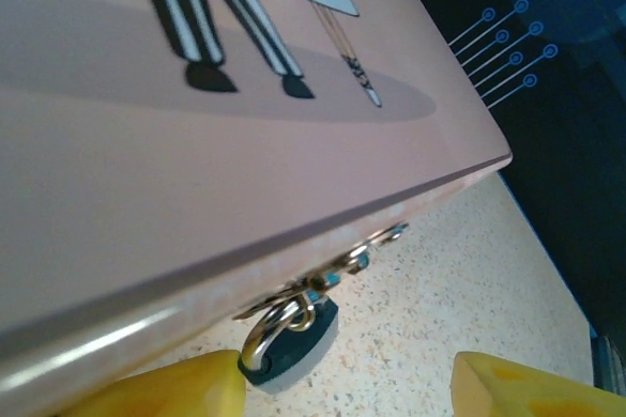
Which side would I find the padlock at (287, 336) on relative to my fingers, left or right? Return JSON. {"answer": "left"}
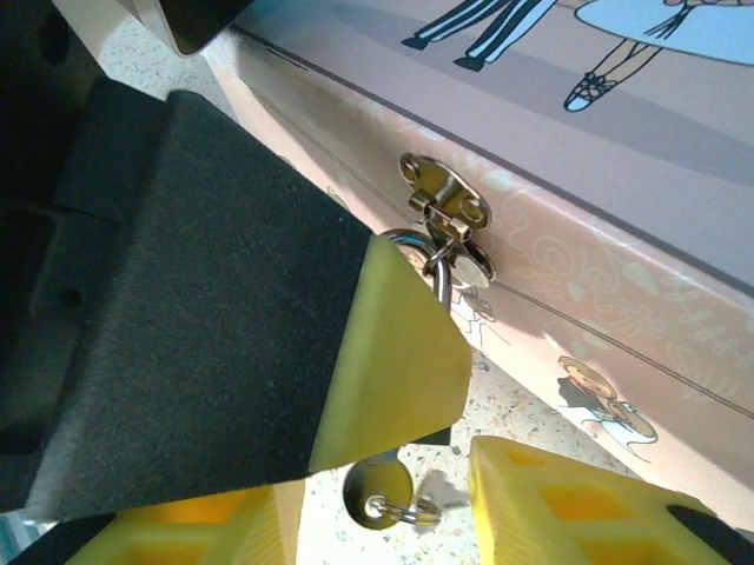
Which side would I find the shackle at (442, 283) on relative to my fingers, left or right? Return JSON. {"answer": "right"}
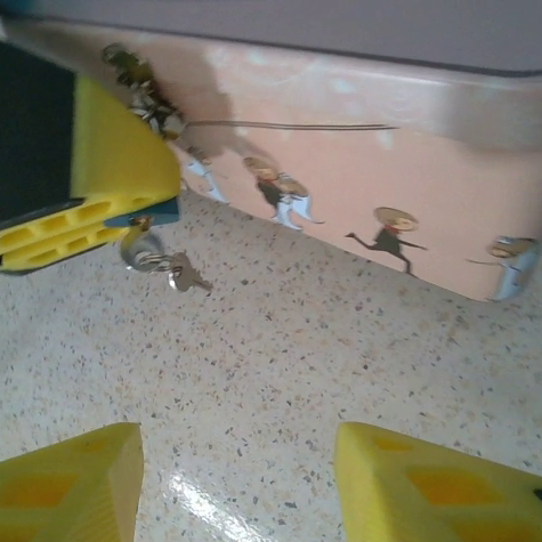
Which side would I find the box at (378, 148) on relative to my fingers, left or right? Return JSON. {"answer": "right"}
